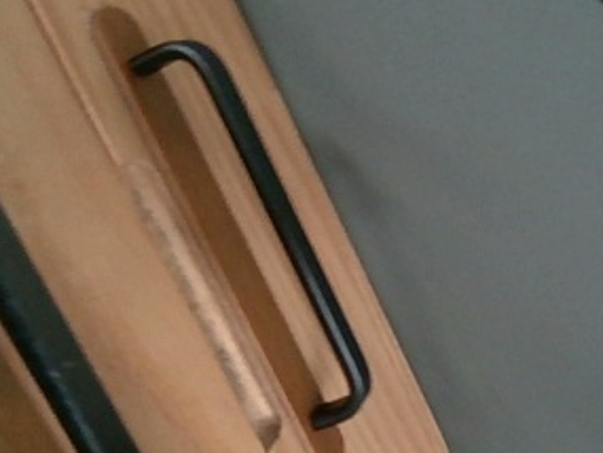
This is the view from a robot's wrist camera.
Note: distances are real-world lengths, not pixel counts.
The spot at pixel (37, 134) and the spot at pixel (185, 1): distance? 15.4 centimeters.
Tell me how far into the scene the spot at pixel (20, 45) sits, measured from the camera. 28.3 centimeters.
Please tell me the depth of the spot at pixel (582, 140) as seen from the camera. 40.9 centimeters.
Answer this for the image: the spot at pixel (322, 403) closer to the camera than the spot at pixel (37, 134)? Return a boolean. False
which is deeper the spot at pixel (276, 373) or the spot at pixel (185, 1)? The spot at pixel (185, 1).
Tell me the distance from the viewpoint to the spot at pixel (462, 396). 47.3 centimeters.
